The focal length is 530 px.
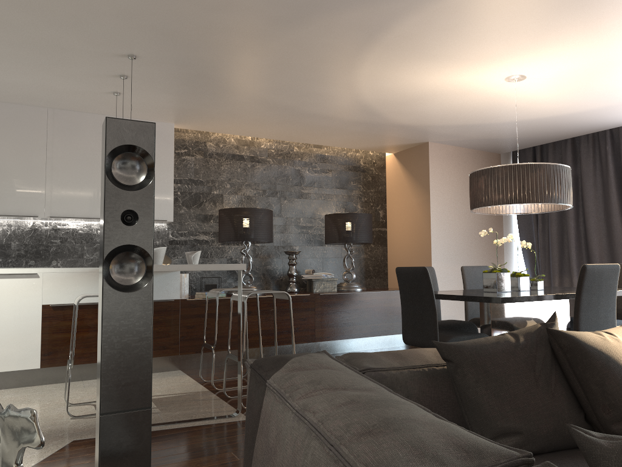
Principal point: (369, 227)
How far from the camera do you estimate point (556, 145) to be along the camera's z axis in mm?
6977

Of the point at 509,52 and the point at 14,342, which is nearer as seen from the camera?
the point at 509,52

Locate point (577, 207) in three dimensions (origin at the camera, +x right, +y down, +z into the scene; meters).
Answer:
(2.62, -0.27, 6.71)

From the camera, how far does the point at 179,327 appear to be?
16.9 ft

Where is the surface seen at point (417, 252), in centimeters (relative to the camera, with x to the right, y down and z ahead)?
(60, 30, 673)

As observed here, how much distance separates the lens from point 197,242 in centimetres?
599

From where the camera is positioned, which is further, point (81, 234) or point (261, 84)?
point (81, 234)

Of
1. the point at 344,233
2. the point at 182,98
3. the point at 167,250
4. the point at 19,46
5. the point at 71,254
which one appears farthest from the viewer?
the point at 344,233

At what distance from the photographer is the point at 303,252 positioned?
6.66 m

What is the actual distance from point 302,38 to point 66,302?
3.12 meters

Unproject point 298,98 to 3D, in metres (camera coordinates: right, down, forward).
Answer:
(-0.64, -1.17, 4.83)

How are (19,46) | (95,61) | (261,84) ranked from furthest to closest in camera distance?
(261,84) → (95,61) → (19,46)

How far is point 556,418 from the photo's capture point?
1.53 meters

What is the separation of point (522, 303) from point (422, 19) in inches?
88.0

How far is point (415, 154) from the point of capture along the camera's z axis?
22.4 ft

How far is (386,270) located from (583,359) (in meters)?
5.68

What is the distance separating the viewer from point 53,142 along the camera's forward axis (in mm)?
5021

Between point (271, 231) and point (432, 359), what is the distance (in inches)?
174

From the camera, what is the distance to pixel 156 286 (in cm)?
507

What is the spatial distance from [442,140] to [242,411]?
4.13 metres

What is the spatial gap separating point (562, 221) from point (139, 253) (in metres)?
6.48

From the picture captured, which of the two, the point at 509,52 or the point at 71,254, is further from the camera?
the point at 71,254

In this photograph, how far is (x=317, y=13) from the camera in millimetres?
3230
